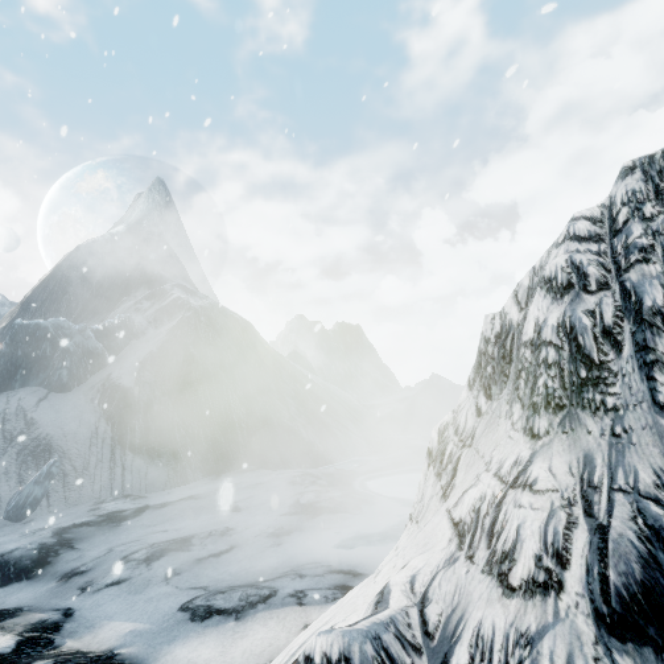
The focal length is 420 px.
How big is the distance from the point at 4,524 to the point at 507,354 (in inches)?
728

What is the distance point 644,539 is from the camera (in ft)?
6.91

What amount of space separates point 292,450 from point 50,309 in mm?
30026

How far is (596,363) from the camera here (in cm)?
302

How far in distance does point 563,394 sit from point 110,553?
1052 centimetres

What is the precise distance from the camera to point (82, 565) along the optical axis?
927 centimetres

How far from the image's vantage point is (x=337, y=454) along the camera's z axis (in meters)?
22.0

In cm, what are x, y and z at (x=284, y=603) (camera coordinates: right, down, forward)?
(-67, 384, 593)

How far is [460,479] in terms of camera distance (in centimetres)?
353

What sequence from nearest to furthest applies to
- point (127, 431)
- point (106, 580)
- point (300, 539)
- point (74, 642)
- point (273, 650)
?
1. point (273, 650)
2. point (74, 642)
3. point (106, 580)
4. point (300, 539)
5. point (127, 431)

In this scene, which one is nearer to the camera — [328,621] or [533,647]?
[533,647]

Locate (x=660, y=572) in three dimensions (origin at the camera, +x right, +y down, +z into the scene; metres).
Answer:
(1.56, 1.14, 2.01)

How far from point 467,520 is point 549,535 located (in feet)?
2.07

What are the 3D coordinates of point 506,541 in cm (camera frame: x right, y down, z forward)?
(101, 122, 245)

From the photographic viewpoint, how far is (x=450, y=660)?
220cm

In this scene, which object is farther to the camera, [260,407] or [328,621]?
[260,407]

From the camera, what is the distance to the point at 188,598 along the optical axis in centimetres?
679

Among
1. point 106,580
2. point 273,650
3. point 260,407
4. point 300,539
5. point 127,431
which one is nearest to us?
point 273,650

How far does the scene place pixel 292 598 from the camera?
6021 millimetres

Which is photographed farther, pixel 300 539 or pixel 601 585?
pixel 300 539

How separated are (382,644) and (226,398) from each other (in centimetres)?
2126

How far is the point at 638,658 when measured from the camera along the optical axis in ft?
6.04

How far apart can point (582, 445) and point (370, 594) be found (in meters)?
1.79
